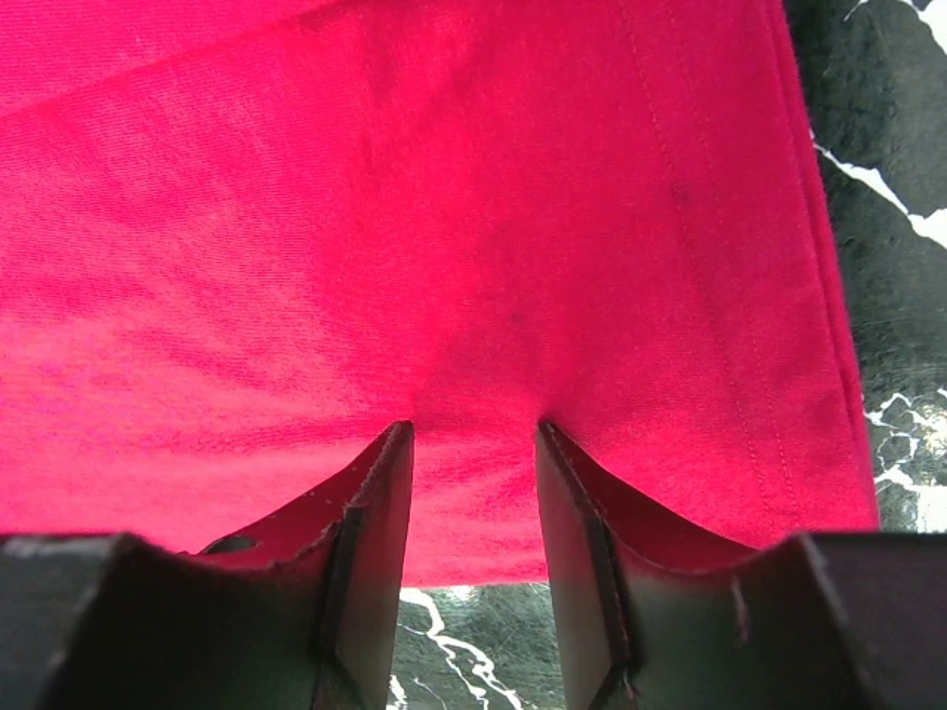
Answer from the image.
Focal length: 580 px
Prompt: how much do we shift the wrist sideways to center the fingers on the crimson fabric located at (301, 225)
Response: Looks like 3.7 cm left.

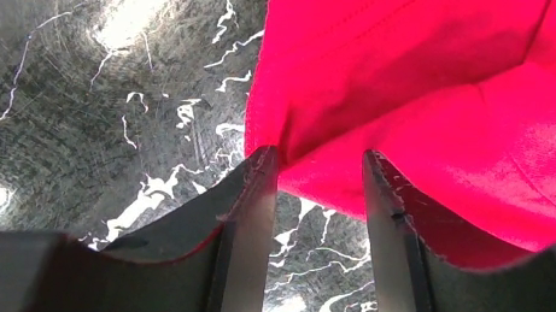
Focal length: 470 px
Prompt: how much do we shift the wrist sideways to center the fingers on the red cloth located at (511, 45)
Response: Looks like 6.0 cm right.

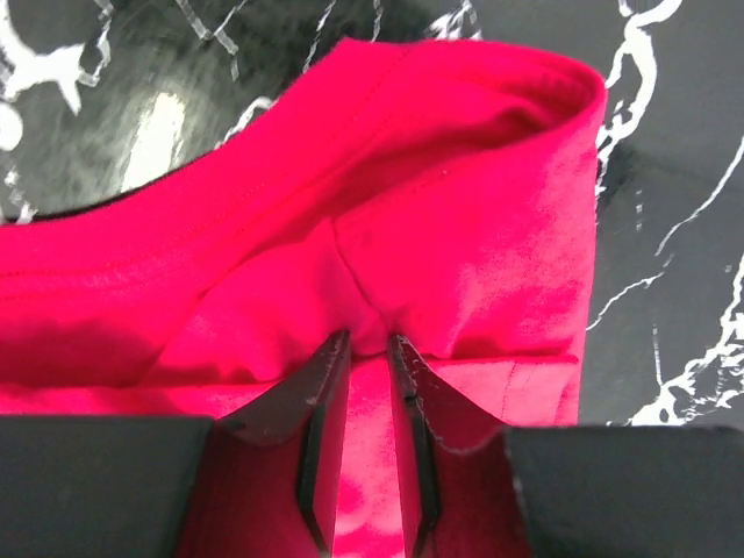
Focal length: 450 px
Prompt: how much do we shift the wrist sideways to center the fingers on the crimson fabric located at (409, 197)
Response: Looks like 1.2 cm right.

